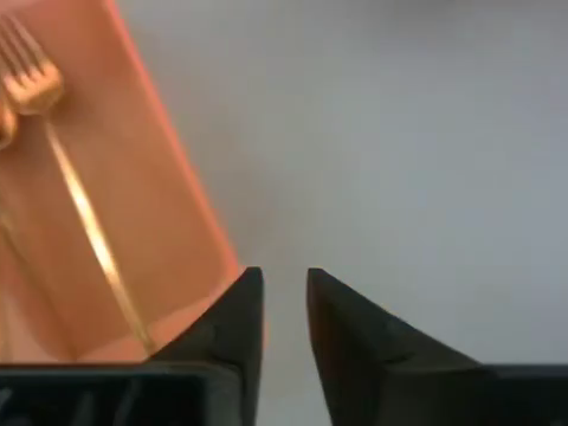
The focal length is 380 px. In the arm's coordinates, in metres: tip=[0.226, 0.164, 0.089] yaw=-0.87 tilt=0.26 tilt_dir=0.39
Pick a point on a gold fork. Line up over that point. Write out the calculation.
Gold fork: at (27, 70)
Going straight down, the gripper lands at: (256, 235)
Error right in the image ≈ -0.102 m
Error up in the image ≈ 0.077 m
Image right, in the arm's axes = (cos(yaw), sin(yaw)) = (cos(-0.87), sin(-0.87)) = (0.645, -0.764)
Image up, in the arm's axes = (-sin(yaw), cos(yaw)) = (0.764, 0.645)
Move = error right * image right + error up * image up = -0.102 * (0.645, -0.764) + 0.077 * (0.764, 0.645) = (-0.007, 0.128) m
Goal = tip + move = (0.226, 0.164) + (-0.007, 0.128) = (0.219, 0.292) m
Length of the move = sqrt((-0.007)^2 + 0.128^2) = 0.128 m
Already lined up (within 0.02 m)? 0.128 >= 0.02, so no
